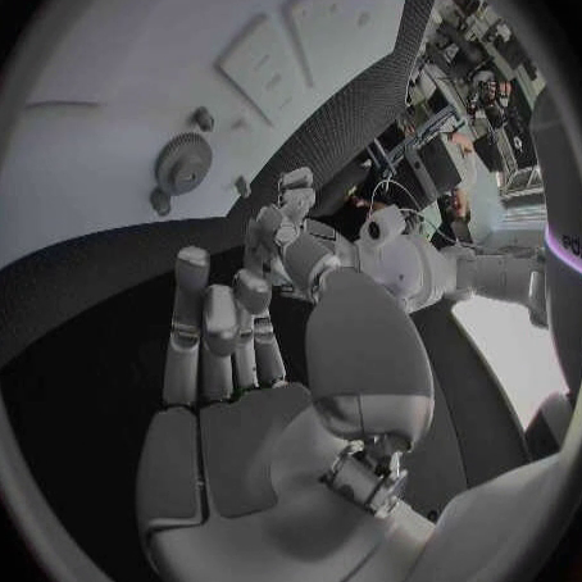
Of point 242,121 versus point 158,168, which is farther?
point 242,121

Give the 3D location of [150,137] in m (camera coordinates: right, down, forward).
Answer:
(-0.112, -0.098, 0.089)

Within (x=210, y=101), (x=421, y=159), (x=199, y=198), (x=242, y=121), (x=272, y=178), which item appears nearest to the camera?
(x=210, y=101)

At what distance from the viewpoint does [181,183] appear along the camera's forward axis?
135 mm

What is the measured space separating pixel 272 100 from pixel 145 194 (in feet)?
0.51

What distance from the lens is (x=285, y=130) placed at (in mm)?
210

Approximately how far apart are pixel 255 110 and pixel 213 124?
0.06 metres

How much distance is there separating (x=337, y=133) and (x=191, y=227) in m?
0.34

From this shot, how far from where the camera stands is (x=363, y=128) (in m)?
0.37

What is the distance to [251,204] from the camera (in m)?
0.36

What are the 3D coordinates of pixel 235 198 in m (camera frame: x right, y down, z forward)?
(-0.099, -0.132, 0.282)

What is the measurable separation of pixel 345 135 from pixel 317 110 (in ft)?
0.60

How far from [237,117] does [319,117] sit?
0.16 metres

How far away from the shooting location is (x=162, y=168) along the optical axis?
0.368 feet

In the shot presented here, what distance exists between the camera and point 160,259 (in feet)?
0.82

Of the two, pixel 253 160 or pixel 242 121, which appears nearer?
pixel 242 121

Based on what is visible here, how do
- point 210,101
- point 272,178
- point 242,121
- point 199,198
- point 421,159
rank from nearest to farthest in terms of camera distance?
point 210,101 → point 242,121 → point 199,198 → point 272,178 → point 421,159

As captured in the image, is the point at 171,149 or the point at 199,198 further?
the point at 199,198

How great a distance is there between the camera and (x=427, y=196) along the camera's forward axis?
91.4 cm

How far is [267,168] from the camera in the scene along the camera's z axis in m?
0.28

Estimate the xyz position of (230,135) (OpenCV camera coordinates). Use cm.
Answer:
(-6.7, -13.7, 15.4)

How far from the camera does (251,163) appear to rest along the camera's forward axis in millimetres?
231

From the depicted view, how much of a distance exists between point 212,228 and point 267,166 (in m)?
0.15
